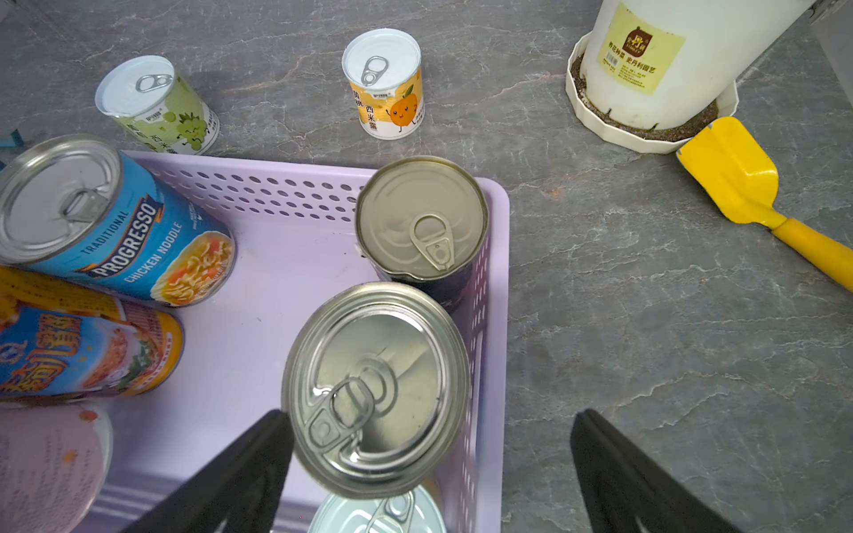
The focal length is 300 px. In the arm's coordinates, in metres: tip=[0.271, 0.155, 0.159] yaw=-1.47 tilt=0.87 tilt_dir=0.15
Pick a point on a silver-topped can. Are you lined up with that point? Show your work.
Silver-topped can: at (376, 390)
Going straight down, the gripper lands at: (435, 421)
Gap right in the picture ≈ -0.027 m
Gap up in the picture ≈ 0.011 m
Picture right, in the arm's axes = (cos(yaw), sin(yaw)) = (cos(-1.47), sin(-1.47)) = (0.101, -0.995)
Picture up, in the arm's axes = (-sin(yaw), cos(yaw)) = (0.995, 0.101)
Move = gap right * picture right + gap up * picture up = -0.027 * (0.101, -0.995) + 0.011 * (0.995, 0.101) = (0.008, 0.028) m
Goal = tip + move = (0.271, 0.155) + (0.008, 0.028) = (0.279, 0.183) m
Length of the move = sqrt(0.008^2 + 0.028^2) = 0.029 m
Lined up (within 0.02 m)? 0.029 >= 0.02, so no
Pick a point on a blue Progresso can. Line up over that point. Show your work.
Blue Progresso can: at (110, 220)
Going straight down, the gripper lands at: (435, 421)
Gap right in the picture ≈ -0.199 m
Gap up in the picture ≈ 0.099 m
Picture right, in the arm's axes = (cos(yaw), sin(yaw)) = (cos(-1.47), sin(-1.47)) = (0.101, -0.995)
Picture up, in the arm's axes = (-sin(yaw), cos(yaw)) = (0.995, 0.101)
Move = gap right * picture right + gap up * picture up = -0.199 * (0.101, -0.995) + 0.099 * (0.995, 0.101) = (0.078, 0.208) m
Goal = tip + move = (0.271, 0.155) + (0.078, 0.208) = (0.349, 0.363) m
Length of the move = sqrt(0.078^2 + 0.208^2) = 0.222 m
Lined up before moving (within 0.02 m)? 0.222 >= 0.02, so no
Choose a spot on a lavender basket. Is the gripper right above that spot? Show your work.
Lavender basket: at (286, 276)
Going straight down, the gripper lands at: (435, 421)
Gap right in the picture ≈ -0.141 m
Gap up in the picture ≈ 0.102 m
Picture right, in the arm's axes = (cos(yaw), sin(yaw)) = (cos(-1.47), sin(-1.47)) = (0.101, -0.995)
Picture up, in the arm's axes = (-sin(yaw), cos(yaw)) = (0.995, 0.101)
Move = gap right * picture right + gap up * picture up = -0.141 * (0.101, -0.995) + 0.102 * (0.995, 0.101) = (0.087, 0.151) m
Goal = tip + move = (0.271, 0.155) + (0.087, 0.151) = (0.358, 0.306) m
Length of the move = sqrt(0.087^2 + 0.151^2) = 0.174 m
Lined up (within 0.02 m)? 0.174 >= 0.02, so no
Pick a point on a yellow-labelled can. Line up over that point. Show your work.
Yellow-labelled can: at (385, 83)
Going straight down, the gripper lands at: (435, 421)
Gap right in the picture ≈ -0.048 m
Gap up in the picture ≈ 0.251 m
Picture right, in the arm's axes = (cos(yaw), sin(yaw)) = (cos(-1.47), sin(-1.47)) = (0.101, -0.995)
Picture up, in the arm's axes = (-sin(yaw), cos(yaw)) = (0.995, 0.101)
Move = gap right * picture right + gap up * picture up = -0.048 * (0.101, -0.995) + 0.251 * (0.995, 0.101) = (0.245, 0.073) m
Goal = tip + move = (0.271, 0.155) + (0.245, 0.073) = (0.516, 0.228) m
Length of the move = sqrt(0.245^2 + 0.073^2) = 0.256 m
Lined up before moving (within 0.02 m)? 0.256 >= 0.02, so no
